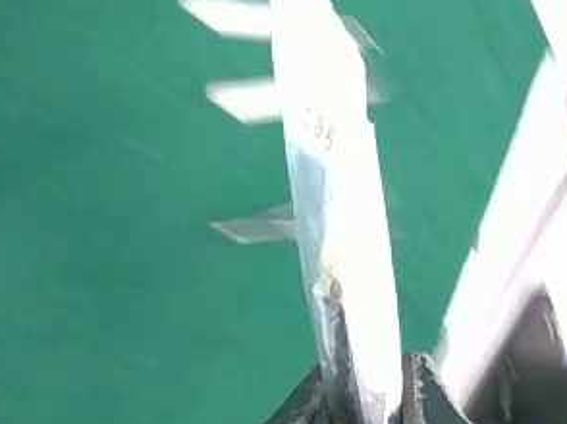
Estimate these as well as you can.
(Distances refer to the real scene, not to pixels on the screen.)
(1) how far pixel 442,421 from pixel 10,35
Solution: About 23.1 centimetres.
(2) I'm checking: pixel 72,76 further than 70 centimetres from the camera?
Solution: No.
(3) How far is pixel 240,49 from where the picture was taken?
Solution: About 36.3 centimetres.
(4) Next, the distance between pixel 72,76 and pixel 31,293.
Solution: About 8.2 centimetres.
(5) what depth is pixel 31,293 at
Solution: About 28.3 centimetres.
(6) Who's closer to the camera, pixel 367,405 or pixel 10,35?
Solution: Pixel 367,405.
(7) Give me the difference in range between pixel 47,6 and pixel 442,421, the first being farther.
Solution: About 19.0 centimetres.
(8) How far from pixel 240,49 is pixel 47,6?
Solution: About 9.6 centimetres.
